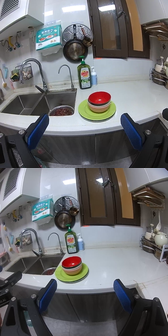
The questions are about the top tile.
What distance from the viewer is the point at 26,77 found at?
73.1 cm

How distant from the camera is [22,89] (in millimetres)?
879

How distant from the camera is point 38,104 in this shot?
0.652m

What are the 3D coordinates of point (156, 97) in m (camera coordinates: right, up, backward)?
(0.566, -0.097, -0.497)

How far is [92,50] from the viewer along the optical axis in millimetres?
766

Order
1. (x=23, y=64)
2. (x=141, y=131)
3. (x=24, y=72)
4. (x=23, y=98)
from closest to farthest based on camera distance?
(x=141, y=131)
(x=23, y=64)
(x=24, y=72)
(x=23, y=98)

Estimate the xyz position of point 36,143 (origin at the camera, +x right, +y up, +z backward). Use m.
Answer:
(-0.050, -0.060, -0.065)

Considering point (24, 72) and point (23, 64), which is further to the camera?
point (24, 72)

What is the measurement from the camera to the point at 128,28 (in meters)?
0.721

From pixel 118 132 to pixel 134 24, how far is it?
3.557 feet

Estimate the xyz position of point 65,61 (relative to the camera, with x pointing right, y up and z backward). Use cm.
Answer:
(-17.2, 21.2, -79.8)

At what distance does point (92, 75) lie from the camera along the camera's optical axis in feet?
2.568

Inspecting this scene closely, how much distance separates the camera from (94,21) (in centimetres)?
70.5

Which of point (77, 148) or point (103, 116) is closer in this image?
point (103, 116)

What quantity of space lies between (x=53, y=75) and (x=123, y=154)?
105.9 centimetres

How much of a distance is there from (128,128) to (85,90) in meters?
0.673

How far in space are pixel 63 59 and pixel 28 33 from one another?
505 millimetres

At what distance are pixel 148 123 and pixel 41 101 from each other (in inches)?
33.16

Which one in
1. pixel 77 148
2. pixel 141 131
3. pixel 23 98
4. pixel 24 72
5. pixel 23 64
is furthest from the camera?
pixel 23 98

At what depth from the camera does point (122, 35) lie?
2.230 ft

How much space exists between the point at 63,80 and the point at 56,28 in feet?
1.653

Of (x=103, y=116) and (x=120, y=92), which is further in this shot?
(x=120, y=92)

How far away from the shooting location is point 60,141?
0.410m
